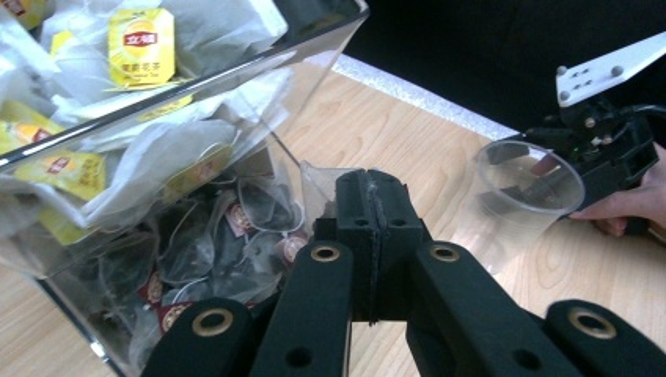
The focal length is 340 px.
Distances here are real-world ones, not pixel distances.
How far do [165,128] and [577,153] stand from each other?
1.015 feet

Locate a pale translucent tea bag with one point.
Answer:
(321,189)

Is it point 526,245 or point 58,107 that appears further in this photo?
point 526,245

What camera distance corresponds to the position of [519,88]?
3.724 ft

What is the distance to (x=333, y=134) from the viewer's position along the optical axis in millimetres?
400

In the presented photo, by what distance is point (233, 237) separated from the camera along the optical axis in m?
0.195

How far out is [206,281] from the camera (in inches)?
7.12

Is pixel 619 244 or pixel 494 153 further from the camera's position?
pixel 619 244

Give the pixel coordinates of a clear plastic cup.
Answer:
(523, 192)

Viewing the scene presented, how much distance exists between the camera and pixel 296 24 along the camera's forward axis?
0.462 ft

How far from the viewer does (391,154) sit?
0.381 m

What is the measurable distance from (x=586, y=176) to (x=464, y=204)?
0.337ft

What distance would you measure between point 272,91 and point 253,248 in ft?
0.317

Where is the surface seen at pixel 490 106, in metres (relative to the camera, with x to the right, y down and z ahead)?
(0.571, -0.300, 1.229)

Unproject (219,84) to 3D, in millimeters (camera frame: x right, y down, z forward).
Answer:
(-40, -37, 119)

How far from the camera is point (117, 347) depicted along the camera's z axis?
0.164m

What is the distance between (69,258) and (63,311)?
0.051 metres

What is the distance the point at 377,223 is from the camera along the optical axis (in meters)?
0.085

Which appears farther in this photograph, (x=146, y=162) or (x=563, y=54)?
(x=563, y=54)
